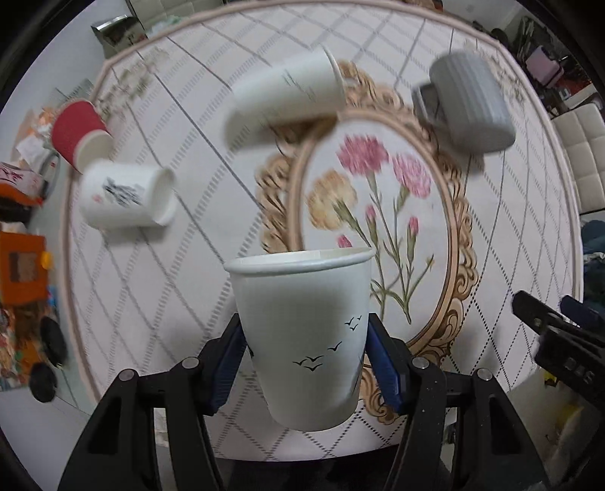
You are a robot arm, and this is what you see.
The grey ribbed mug seen at [471, 102] is how far from the camera?

About 13.7 cm

The white paper cup seen at [286, 96] is how far from the camera?

About 15.2 cm

The white printed cup seen at [127, 196] is how far from the camera?

About 14.7 cm

Point [301, 350] is how far from the camera?

About 7.9 cm

Point [192, 309] is how far from the camera?

About 19.9 cm

